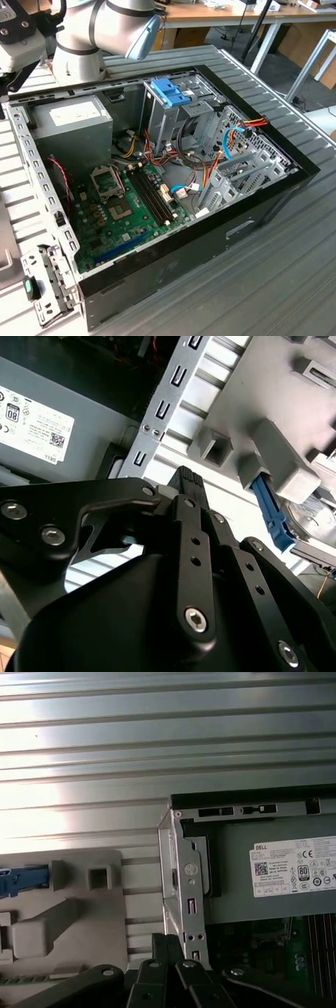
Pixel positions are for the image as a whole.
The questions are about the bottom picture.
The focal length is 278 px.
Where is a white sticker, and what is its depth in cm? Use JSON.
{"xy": [275, 881], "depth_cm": 21.8}
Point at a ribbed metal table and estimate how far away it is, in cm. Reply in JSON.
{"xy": [135, 741], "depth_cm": 38.0}
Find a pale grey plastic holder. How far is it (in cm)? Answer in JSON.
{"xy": [90, 903], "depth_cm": 36.5}
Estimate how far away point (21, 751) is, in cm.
37.7
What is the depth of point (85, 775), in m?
0.38
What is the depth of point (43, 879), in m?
0.32
